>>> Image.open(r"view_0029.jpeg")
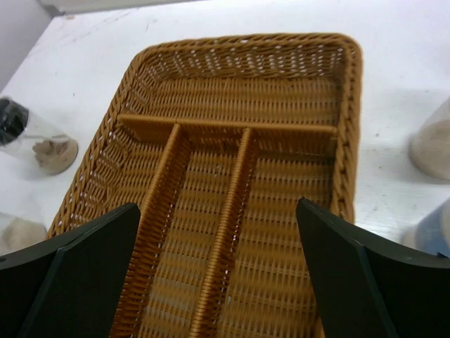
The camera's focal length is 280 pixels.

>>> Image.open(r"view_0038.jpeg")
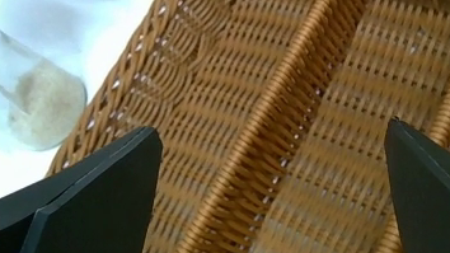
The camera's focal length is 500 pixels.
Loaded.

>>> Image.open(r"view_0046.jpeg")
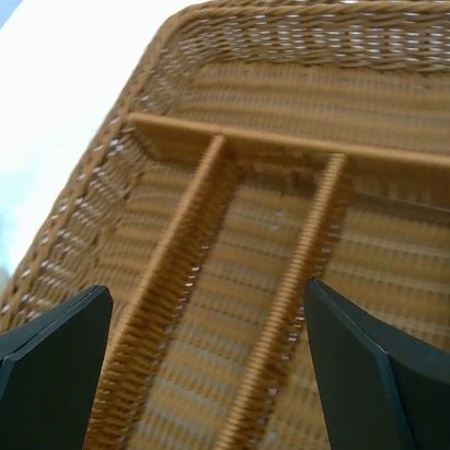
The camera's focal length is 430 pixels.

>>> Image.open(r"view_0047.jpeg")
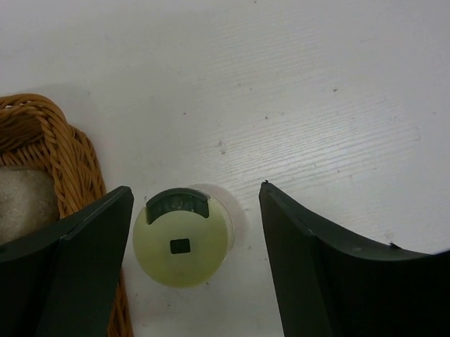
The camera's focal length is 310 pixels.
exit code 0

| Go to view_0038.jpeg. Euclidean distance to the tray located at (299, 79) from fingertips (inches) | 4.8 |
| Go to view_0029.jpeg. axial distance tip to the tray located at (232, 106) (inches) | 8.7 |
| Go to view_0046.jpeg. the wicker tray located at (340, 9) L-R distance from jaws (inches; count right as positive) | +3.6 |
